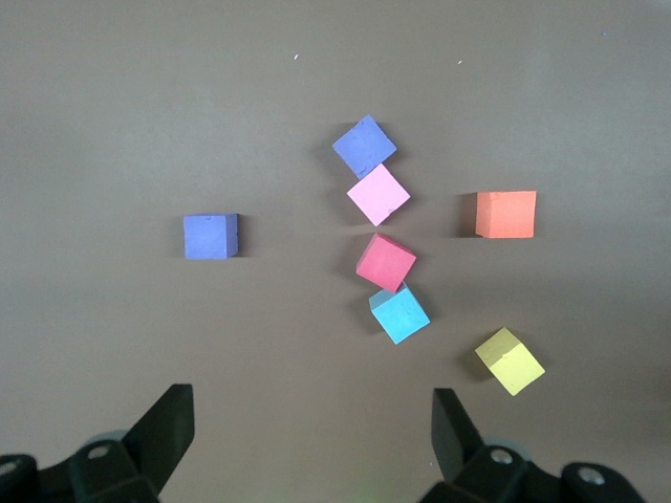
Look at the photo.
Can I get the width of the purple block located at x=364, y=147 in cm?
6.0 centimeters
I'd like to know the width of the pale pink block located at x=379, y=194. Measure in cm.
5.9 centimeters
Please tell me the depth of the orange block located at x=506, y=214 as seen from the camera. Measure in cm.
53.9 centimeters
